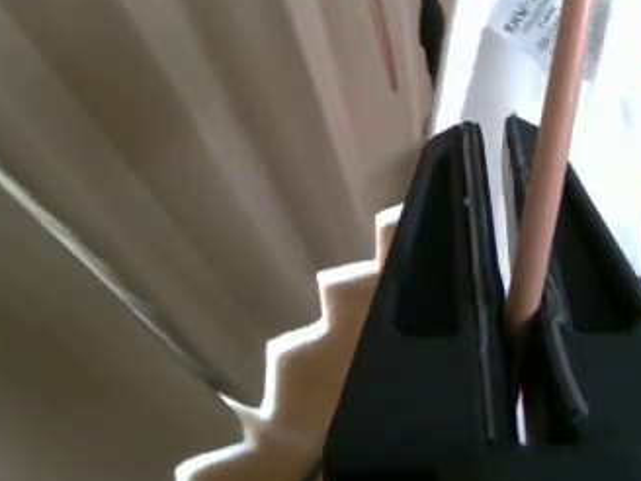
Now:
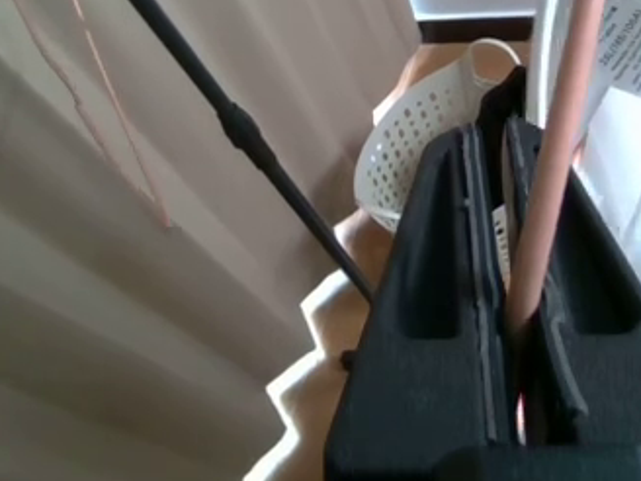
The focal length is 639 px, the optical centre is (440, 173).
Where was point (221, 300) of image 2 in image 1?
[319, 176]
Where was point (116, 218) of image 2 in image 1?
[271, 63]
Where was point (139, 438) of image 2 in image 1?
[208, 265]
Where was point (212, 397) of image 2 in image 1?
[275, 258]
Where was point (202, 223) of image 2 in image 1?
[334, 101]
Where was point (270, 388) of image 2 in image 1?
[321, 273]
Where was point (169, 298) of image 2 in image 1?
[279, 154]
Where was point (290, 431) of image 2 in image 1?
[323, 318]
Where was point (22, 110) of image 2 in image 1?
out of view
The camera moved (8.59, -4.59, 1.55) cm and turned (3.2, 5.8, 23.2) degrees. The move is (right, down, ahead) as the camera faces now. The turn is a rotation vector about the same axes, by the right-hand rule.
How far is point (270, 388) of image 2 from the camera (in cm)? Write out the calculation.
Same point in image 1: (321, 273)
Lens distortion: small
With the camera's turn undone = (321, 273) rotated by (-3.2, -5.8, -23.2) degrees = (311, 365)
Disparity in x = 311 − 270 = 41 px
Pixels from centre = 311 − 440 = -129 px
Depth = (focal length × move right − pixels from centre × move ahead) ÷ disparity = (639 × 8.59 − (-129) × 1.55) ÷ 41 = (5489.01 − (-199.95)) ÷ 41 = 5688.96 ÷ 41 = 138.8 cm
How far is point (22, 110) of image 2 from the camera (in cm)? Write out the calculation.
Same point in image 1: out of view, so can't triangulate
Depth by eye ≈ 75.5 cm
